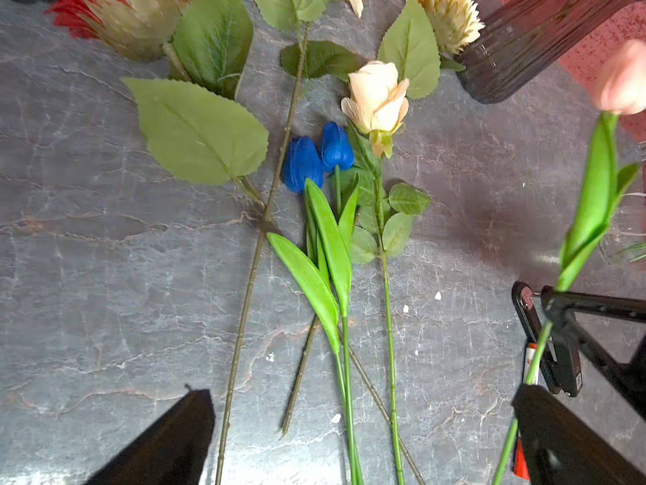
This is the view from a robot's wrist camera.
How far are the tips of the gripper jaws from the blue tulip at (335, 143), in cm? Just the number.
22.3

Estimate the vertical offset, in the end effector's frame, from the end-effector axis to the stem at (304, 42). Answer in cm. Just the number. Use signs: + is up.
9.4

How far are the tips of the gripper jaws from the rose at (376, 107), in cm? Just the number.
25.2

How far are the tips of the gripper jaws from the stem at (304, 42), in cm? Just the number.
30.6

